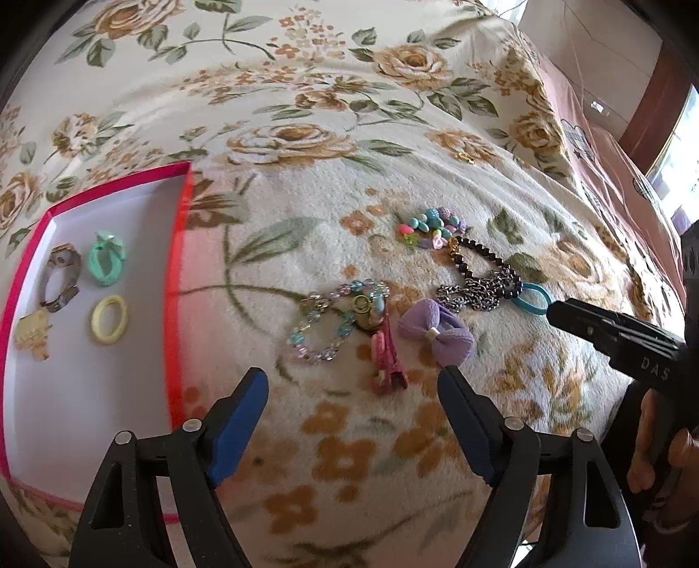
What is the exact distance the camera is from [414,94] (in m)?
0.429

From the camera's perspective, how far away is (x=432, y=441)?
128 millimetres

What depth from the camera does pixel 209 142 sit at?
9.76 inches

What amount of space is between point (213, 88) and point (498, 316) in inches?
20.66

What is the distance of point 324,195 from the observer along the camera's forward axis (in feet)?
0.745

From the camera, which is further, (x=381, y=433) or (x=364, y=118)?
(x=364, y=118)

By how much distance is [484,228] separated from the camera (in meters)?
0.242

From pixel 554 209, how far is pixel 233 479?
18.40 inches

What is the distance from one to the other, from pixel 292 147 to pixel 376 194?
11.5 centimetres

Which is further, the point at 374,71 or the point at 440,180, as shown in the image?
the point at 374,71

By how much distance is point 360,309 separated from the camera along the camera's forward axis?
0.173m

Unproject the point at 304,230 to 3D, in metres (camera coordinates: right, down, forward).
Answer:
(-0.039, -0.054, 0.205)

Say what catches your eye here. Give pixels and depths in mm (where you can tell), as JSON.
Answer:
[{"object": "yellow charm", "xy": [31, 334]}, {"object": "yellow ring", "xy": [109, 318]}, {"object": "dark chain", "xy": [480, 286]}, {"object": "beaded bracelet", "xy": [323, 322]}, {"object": "pink cover", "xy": [611, 143]}, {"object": "red-rimmed white tray", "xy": [177, 280], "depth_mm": 158}]

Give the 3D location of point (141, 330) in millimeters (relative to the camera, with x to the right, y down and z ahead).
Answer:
(-143, 21, 138)

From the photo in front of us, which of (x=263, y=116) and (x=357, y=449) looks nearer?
(x=357, y=449)

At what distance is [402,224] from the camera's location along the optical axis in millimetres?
221

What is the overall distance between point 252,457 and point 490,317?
18.4cm

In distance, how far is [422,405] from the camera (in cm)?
14.0
